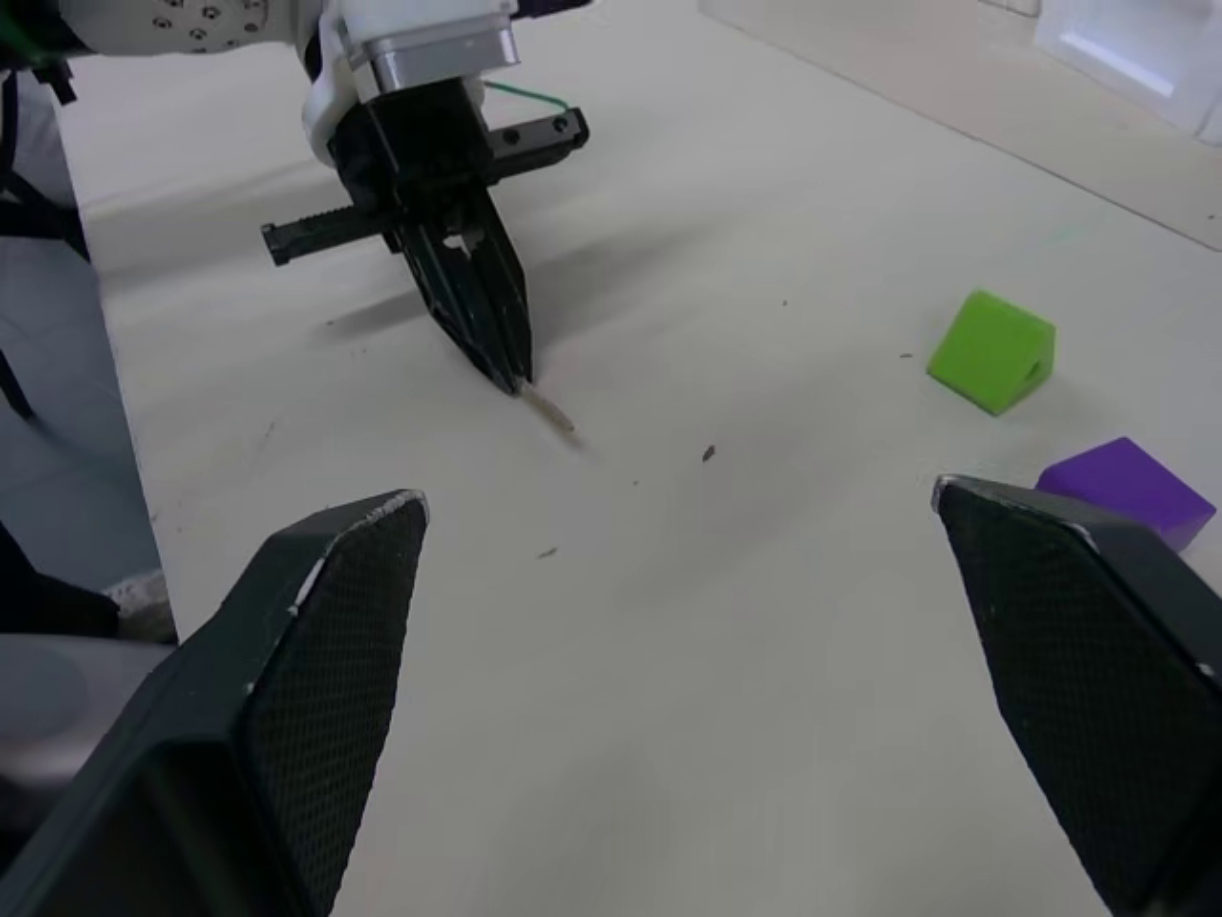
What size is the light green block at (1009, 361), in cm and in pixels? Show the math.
Real size ≈ 3.7 cm
Endpoints: (952, 325), (1043, 383)
Apparent size = √((1043 - 952)² + (383 - 325)²) = 108 px
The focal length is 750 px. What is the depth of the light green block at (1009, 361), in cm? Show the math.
Depth = focal length × real size / apparent size = 750 × 3.7 / 108 = 25.7 cm
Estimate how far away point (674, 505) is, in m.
0.23
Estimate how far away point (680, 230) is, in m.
0.33
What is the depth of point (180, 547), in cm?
23.5
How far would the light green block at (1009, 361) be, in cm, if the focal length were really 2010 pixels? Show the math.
Depth = focal length × real size / apparent size = 2010 × 3.7 / 108 = 68.9 cm
